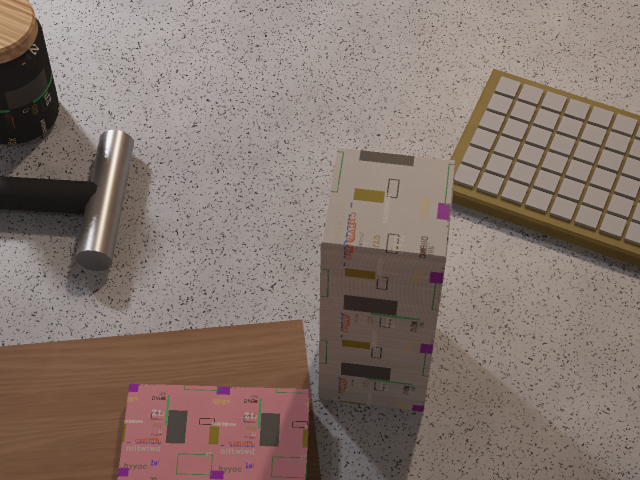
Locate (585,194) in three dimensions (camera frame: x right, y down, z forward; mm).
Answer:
(197, -34, 1033)

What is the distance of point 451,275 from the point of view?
1012 mm

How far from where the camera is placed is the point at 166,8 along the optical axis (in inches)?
45.67

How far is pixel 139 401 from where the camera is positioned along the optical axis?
93.1 centimetres

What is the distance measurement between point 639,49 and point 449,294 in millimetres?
291

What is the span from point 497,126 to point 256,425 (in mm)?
313

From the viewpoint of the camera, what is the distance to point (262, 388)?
0.938m

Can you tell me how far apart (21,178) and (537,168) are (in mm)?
386

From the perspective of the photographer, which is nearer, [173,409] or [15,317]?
[173,409]

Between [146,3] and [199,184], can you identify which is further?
[146,3]

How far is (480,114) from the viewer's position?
1.080 metres

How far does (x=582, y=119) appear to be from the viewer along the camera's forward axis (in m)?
1.075

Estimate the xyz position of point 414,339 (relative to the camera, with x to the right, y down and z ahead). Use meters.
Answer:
(0.059, 0.062, 0.871)

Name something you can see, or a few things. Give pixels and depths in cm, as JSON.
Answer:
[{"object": "box", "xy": [382, 276], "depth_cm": 81.7}]

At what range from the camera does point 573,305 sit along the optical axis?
0.999m

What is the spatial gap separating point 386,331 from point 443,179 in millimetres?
108

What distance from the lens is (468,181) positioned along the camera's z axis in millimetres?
1039

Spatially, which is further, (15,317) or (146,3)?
(146,3)
